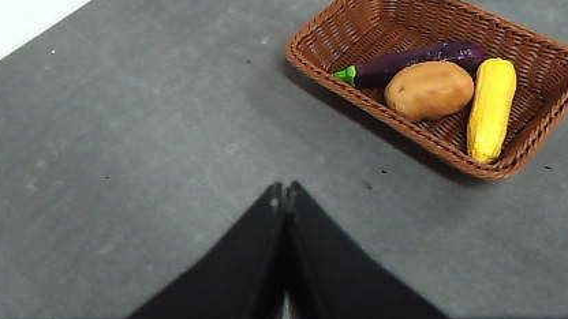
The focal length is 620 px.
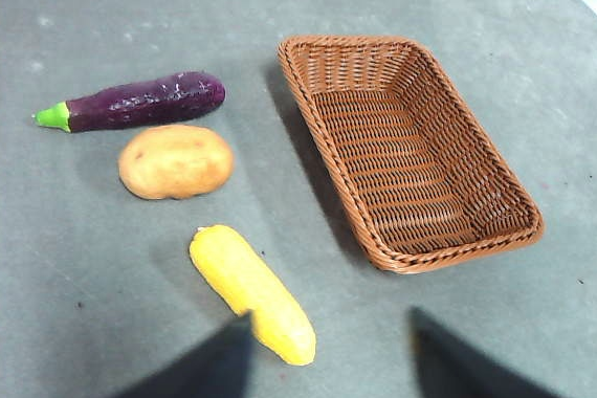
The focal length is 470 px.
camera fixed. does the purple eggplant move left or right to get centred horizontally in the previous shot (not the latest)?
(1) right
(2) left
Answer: (2) left
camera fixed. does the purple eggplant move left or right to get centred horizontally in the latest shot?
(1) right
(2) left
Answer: (1) right
